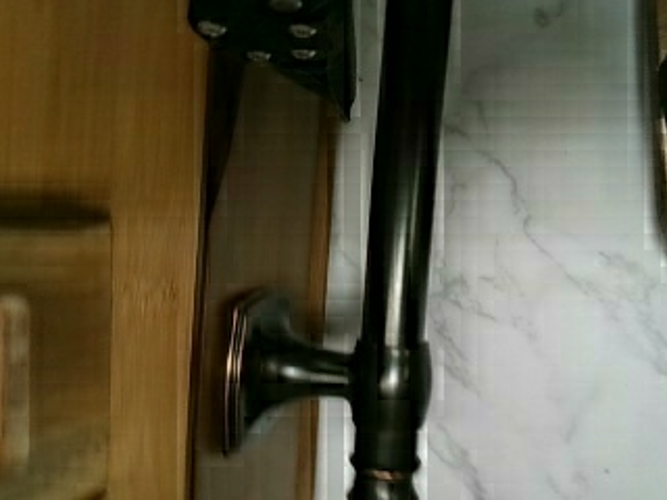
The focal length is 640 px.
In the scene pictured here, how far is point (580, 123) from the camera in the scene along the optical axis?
26.6cm

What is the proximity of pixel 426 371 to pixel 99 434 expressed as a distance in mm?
99

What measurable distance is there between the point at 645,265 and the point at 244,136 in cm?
17.3

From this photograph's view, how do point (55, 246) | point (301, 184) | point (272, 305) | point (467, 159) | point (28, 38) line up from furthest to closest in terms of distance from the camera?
point (467, 159) → point (301, 184) → point (272, 305) → point (28, 38) → point (55, 246)

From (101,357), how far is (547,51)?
0.211 m

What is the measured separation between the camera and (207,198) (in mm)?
181

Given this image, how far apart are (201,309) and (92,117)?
0.202 ft

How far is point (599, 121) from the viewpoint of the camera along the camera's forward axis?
26.4 centimetres

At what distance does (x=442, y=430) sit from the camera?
0.952 feet

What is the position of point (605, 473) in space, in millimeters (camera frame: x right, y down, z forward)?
(117, 96, 270)

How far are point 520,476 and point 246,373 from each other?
14.6 cm

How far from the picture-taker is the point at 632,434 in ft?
0.874

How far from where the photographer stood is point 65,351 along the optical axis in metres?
0.169

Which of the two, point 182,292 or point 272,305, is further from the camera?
point 272,305

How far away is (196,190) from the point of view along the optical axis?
6.96 inches

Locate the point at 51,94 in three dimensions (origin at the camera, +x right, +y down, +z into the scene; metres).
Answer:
(-0.080, -0.044, 0.189)

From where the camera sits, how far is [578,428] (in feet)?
0.895

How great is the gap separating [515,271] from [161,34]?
0.175 m

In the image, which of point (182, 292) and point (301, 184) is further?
point (301, 184)

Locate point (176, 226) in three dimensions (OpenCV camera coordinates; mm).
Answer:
(-43, -7, 179)

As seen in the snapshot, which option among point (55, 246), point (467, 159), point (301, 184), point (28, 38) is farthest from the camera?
point (467, 159)

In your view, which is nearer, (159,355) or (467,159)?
(159,355)

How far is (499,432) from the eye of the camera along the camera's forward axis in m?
0.283
